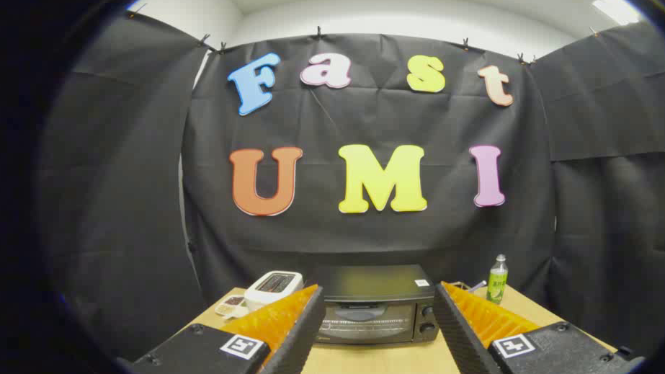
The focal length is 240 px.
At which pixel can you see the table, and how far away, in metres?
(383, 372), 0.352 metres

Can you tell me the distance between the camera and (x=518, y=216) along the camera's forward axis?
83.2 centimetres

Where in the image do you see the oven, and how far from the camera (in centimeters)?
(376, 303), 43.5 centimeters

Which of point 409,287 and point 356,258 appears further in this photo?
point 356,258

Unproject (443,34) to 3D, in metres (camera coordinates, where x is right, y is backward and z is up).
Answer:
(0.597, -1.039, 1.101)

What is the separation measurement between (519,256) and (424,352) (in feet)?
2.511

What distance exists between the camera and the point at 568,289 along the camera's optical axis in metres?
0.580

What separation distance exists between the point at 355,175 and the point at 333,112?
348mm

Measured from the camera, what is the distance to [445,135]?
0.953 metres

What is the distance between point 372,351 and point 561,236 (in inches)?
42.44

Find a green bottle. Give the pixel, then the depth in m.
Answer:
(497, 279), 0.540 m

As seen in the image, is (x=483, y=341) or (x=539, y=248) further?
(x=539, y=248)

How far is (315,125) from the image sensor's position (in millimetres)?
1001

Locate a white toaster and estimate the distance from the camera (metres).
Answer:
[273, 286], 0.592 metres

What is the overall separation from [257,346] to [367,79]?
1180 millimetres

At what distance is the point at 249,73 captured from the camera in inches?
42.04

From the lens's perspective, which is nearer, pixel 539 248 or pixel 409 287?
pixel 409 287

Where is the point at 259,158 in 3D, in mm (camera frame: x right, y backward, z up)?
(-320, -982, 143)

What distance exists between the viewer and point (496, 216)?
2.759 ft

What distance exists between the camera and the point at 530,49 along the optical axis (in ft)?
3.068

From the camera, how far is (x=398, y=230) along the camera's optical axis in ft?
2.866
